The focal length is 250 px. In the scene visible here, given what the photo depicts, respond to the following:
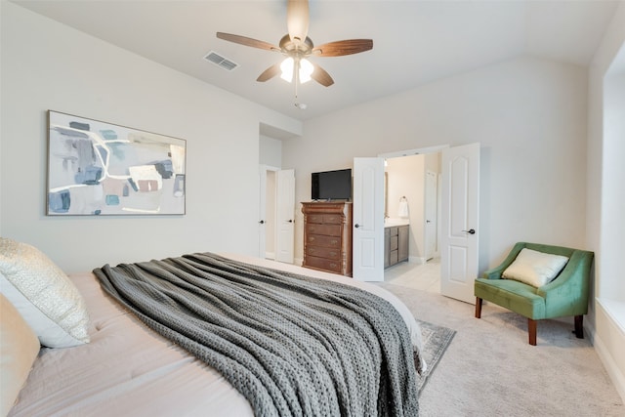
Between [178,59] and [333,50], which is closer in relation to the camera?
[333,50]

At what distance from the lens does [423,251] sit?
5379 millimetres

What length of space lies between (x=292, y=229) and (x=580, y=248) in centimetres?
421

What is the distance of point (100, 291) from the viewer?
4.87 feet

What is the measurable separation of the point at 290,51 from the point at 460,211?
2.72 metres

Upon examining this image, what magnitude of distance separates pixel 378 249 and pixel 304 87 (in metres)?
2.78

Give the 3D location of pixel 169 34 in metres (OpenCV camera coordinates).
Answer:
(-1.50, -1.82, 2.61)

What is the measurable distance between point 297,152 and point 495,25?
3.60 metres

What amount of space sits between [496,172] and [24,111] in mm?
4979

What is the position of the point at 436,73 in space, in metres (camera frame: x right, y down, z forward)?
(1.64, -1.79, 3.31)

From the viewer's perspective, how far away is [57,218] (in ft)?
7.93

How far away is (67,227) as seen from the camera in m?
2.47

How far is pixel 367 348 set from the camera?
39.5 inches

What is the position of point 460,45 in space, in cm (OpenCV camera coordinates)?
(161, -178, 272)

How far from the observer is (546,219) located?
2.78 meters

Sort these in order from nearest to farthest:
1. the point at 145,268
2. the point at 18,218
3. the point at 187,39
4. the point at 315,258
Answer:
the point at 145,268 < the point at 18,218 < the point at 187,39 < the point at 315,258

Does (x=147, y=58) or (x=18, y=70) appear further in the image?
(x=147, y=58)

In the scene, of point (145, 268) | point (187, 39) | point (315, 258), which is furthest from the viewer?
point (315, 258)

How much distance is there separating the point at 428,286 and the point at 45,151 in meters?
4.83

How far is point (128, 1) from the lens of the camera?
2209 mm

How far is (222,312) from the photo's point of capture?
1136 millimetres

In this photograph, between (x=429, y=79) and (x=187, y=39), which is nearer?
(x=187, y=39)

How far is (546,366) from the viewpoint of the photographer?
187cm
